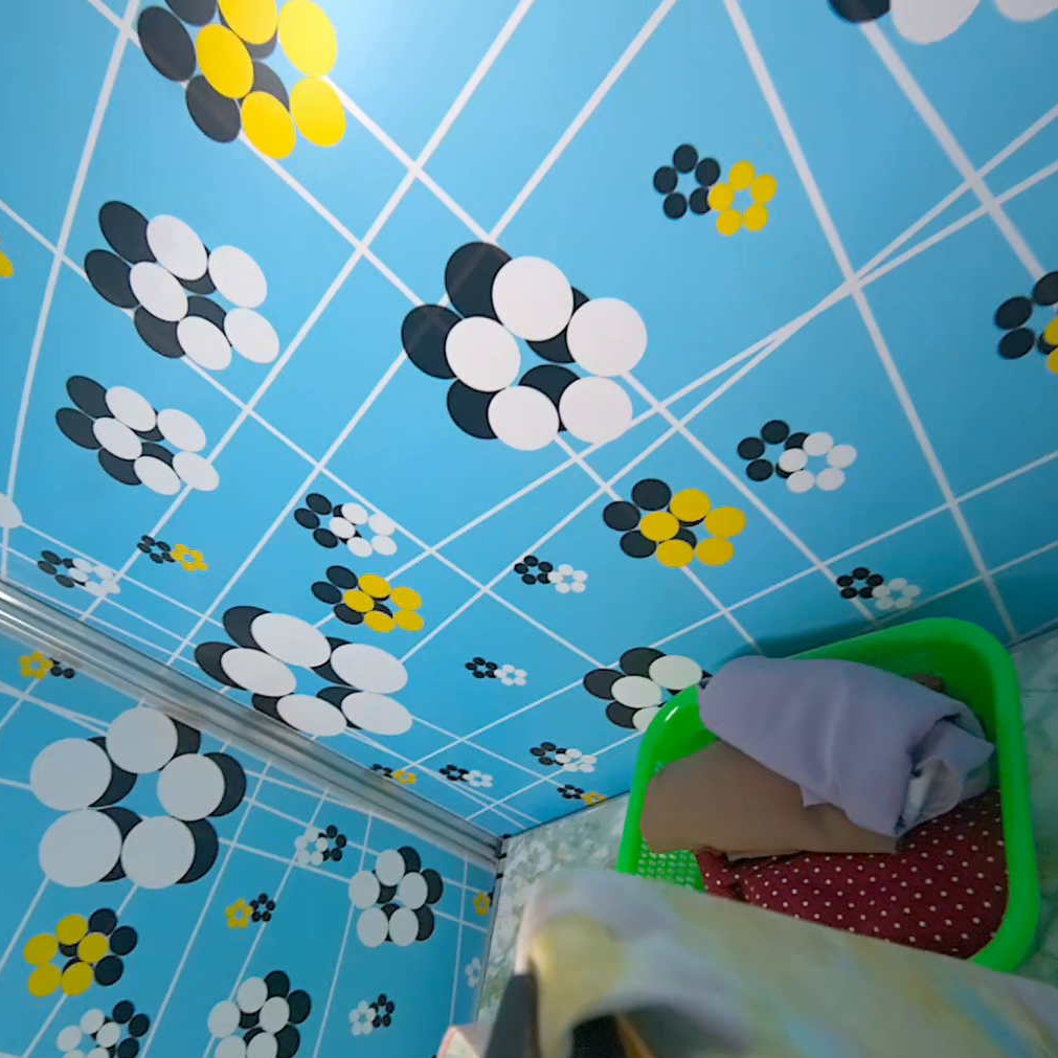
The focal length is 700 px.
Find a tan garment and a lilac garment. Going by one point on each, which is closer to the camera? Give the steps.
Tan garment: at (723, 804), depth ≈ 62.0 cm
Lilac garment: at (883, 747), depth ≈ 49.1 cm
Comparison: 49.1 < 62.0
Closer: lilac garment
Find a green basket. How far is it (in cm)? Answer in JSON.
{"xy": [932, 647], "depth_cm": 56.4}
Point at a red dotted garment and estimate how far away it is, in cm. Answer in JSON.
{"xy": [925, 896], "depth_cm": 49.5}
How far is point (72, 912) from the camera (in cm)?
76.7
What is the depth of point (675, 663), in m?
0.728
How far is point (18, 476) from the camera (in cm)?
67.0
